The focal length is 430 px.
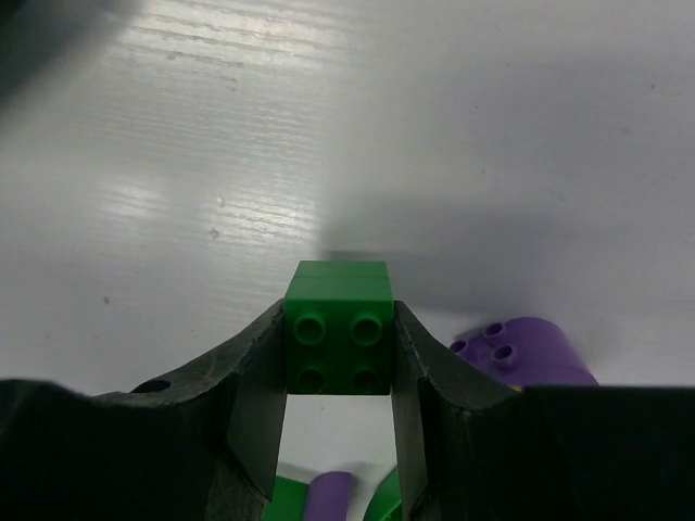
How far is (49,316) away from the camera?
0.639 ft

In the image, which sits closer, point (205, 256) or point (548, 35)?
point (548, 35)

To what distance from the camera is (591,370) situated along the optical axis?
0.603 feet

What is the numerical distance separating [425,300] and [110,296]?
0.139 metres

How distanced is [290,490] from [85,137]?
0.189 m

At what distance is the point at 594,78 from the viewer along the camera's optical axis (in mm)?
141

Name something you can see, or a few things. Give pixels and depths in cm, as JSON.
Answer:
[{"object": "green square brick", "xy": [339, 337], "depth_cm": 12.8}]

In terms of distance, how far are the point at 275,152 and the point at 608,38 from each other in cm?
11.9

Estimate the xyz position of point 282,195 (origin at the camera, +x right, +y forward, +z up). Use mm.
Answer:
(-28, 165, 24)

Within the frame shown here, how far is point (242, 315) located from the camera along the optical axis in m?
0.187

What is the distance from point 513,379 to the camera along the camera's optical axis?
152 millimetres

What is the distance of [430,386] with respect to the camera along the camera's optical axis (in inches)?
2.95

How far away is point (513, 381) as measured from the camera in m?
0.152

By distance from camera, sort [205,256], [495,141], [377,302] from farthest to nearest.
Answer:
[205,256] → [495,141] → [377,302]

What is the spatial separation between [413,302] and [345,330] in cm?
5.8

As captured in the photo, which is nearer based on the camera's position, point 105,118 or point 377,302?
point 377,302

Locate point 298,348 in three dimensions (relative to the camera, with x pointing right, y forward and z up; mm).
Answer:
(-17, 129, -27)

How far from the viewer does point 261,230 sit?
0.561ft
